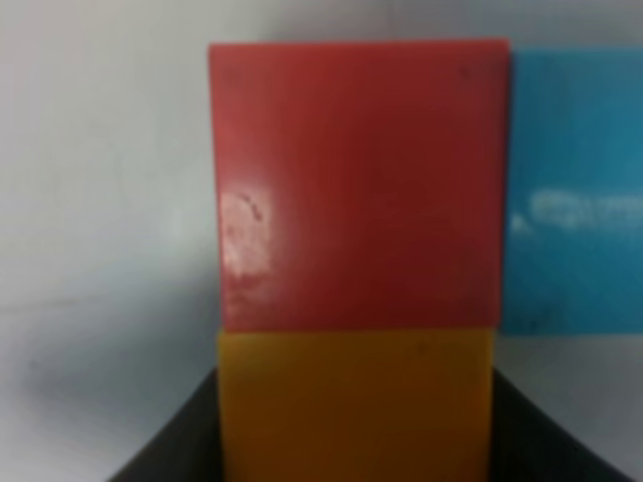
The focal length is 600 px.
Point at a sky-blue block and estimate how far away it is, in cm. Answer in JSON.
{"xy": [573, 190], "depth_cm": 9.3}
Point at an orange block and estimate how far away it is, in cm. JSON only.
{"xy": [358, 412], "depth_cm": 9.5}
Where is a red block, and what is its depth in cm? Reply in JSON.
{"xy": [358, 182], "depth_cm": 8.9}
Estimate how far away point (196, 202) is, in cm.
12.2
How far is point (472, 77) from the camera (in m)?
0.087
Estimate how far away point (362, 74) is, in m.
0.086
